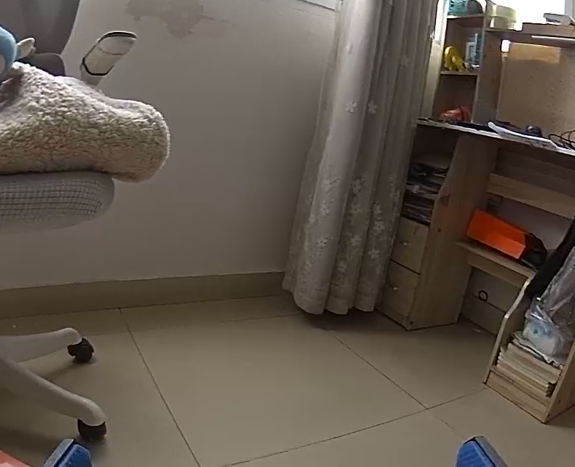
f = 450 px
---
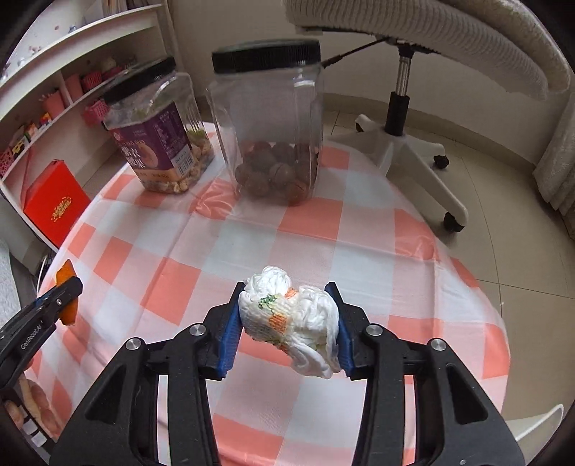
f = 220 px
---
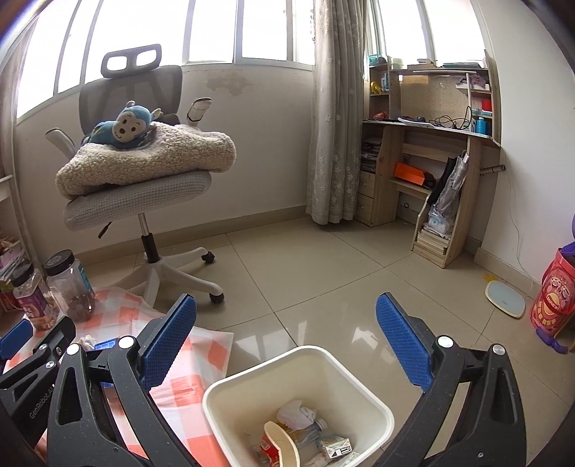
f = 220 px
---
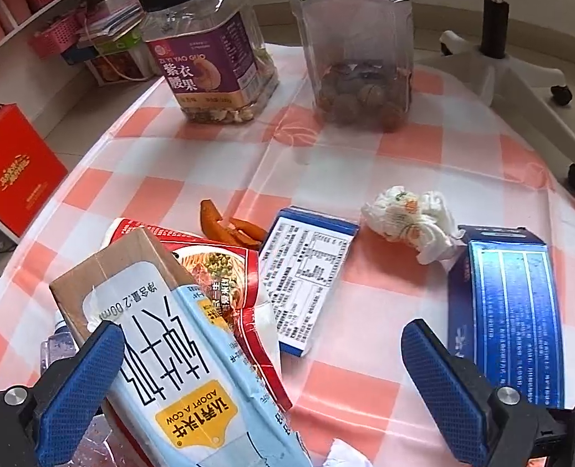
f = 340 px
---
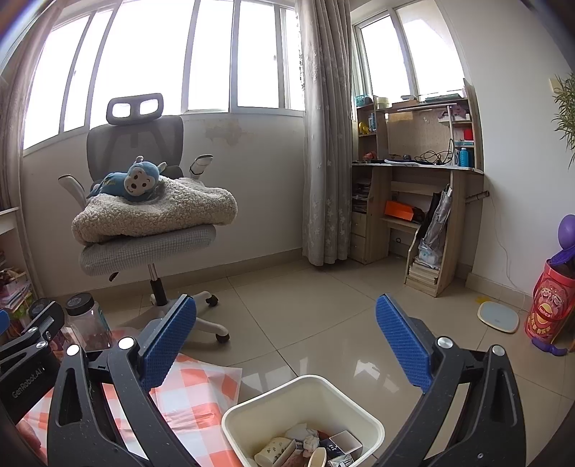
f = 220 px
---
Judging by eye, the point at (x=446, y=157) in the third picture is 1.04 m from the camera.
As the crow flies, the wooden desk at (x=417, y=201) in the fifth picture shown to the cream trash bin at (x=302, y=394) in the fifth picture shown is 1.44 m.
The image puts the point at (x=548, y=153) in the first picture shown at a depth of 1.16 m.
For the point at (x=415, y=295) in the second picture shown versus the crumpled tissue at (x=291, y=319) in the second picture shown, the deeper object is the point at (x=415, y=295) in the second picture shown.
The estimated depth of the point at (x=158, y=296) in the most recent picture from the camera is 0.79 m.
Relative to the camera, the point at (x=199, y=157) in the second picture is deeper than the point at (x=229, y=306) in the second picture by 0.17 m.
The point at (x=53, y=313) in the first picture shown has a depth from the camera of 1.23 m.
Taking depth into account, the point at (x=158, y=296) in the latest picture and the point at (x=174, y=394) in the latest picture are 0.57 m apart.
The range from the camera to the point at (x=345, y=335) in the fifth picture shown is 0.86 m.
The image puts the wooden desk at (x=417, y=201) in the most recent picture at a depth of 1.37 m.
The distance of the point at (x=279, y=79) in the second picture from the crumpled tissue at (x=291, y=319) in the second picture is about 0.16 m.
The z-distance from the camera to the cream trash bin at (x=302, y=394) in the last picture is 0.38 m.
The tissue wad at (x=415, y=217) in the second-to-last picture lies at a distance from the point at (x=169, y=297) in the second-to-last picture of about 0.15 m.
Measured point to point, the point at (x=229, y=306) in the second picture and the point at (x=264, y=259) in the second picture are 0.10 m apart.
